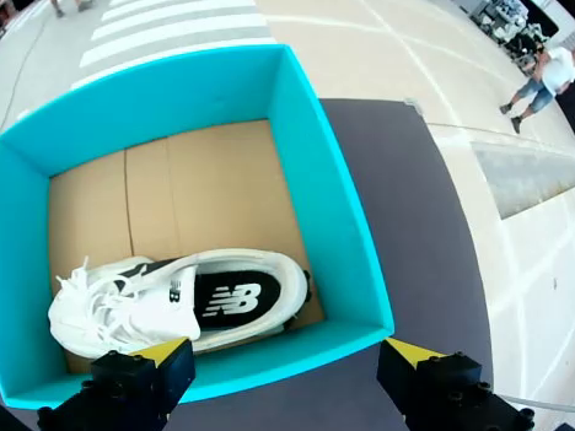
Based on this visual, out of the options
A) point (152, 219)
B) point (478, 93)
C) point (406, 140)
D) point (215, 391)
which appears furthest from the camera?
point (478, 93)

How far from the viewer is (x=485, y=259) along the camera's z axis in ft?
4.33

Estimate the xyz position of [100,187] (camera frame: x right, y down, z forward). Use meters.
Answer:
(-0.254, -0.047, 0.286)

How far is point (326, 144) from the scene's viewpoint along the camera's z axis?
21.1cm

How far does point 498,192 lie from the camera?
1586 mm

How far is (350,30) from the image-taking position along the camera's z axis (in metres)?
1.83

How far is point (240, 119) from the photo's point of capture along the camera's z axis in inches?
13.61

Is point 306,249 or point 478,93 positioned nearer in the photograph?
point 306,249

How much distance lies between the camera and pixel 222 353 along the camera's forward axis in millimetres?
228

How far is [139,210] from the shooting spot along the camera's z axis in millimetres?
289

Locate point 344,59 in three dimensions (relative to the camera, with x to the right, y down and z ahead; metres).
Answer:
(0.413, -1.169, 1.638)

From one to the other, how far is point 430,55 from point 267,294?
2.92m

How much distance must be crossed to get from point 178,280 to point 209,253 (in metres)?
0.03

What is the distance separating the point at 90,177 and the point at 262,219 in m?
0.26

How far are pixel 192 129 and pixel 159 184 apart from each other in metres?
0.09

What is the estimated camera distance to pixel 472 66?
7.436 ft

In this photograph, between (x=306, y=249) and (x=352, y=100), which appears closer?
(x=306, y=249)

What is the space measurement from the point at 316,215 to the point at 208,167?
15.7cm

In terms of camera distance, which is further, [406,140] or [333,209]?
[406,140]

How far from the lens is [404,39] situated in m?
2.00

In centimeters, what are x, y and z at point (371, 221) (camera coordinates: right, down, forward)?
(11.8, 0.7, 35.1)

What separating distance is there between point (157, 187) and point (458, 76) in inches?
118.14

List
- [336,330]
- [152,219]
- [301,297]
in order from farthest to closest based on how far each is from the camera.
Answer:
[152,219]
[336,330]
[301,297]
